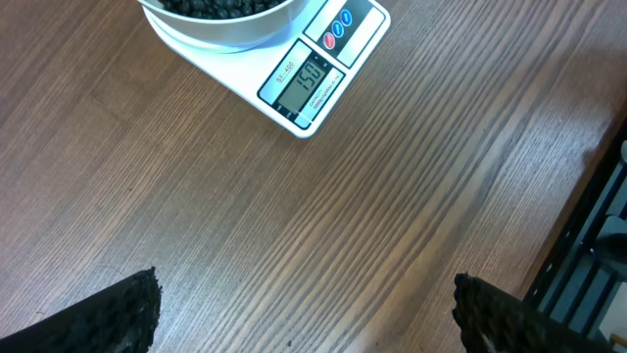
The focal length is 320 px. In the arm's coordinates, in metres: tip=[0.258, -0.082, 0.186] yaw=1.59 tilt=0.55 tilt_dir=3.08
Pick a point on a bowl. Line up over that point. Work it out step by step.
Bowl: pixel (245, 30)
Where the gripper would land: (303, 234)
Error right in the image ~ -0.041 m
Error up in the image ~ 0.141 m
Image right, in the arm's axes = (cos(yaw), sin(yaw)) = (cos(1.59), sin(1.59)) = (-0.019, 1.000)
Image up, in the arm's axes = (-sin(yaw), cos(yaw)) = (-1.000, -0.019)
Move = error right * image right + error up * image up = -0.041 * (-0.019, 1.000) + 0.141 * (-1.000, -0.019) = (-0.140, -0.044) m
Goal = tip + move = (0.258, -0.082) + (-0.140, -0.044) = (0.118, -0.126) m
Distance to move = sqrt((-0.140)**2 + (-0.044)**2) = 0.147 m
Lined up before the move (within 0.02 m)? 0.147 >= 0.02, so no
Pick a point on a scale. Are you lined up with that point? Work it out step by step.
Scale: pixel (290, 75)
Where the gripper would land: (303, 234)
Error right in the image ~ -0.014 m
Error up in the image ~ 0.142 m
Image right, in the arm's axes = (cos(yaw), sin(yaw)) = (cos(1.59), sin(1.59)) = (-0.019, 1.000)
Image up, in the arm's axes = (-sin(yaw), cos(yaw)) = (-1.000, -0.019)
Move = error right * image right + error up * image up = -0.014 * (-0.019, 1.000) + 0.142 * (-1.000, -0.019) = (-0.142, -0.017) m
Goal = tip + move = (0.258, -0.082) + (-0.142, -0.017) = (0.116, -0.099) m
Distance to move = sqrt((-0.142)**2 + (-0.017)**2) = 0.143 m
Lined up (within 0.02 m)? 0.143 >= 0.02, so no
